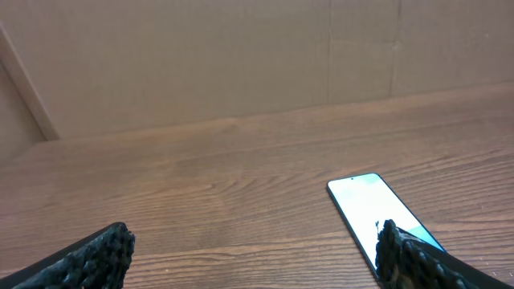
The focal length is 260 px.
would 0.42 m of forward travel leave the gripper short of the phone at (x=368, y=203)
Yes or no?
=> no
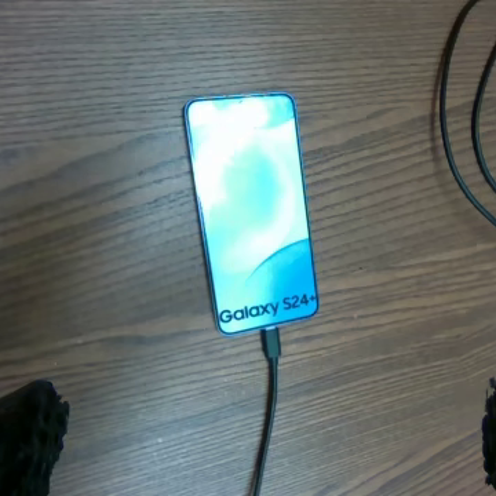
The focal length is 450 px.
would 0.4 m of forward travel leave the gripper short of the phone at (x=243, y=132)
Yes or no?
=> no
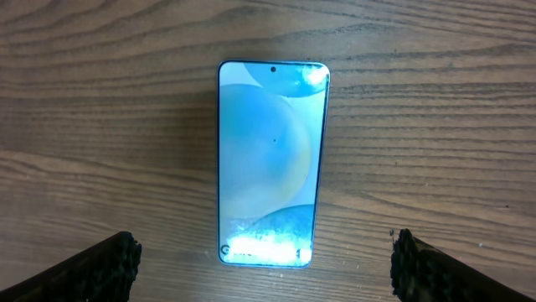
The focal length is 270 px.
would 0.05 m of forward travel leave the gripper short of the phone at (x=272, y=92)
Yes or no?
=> yes
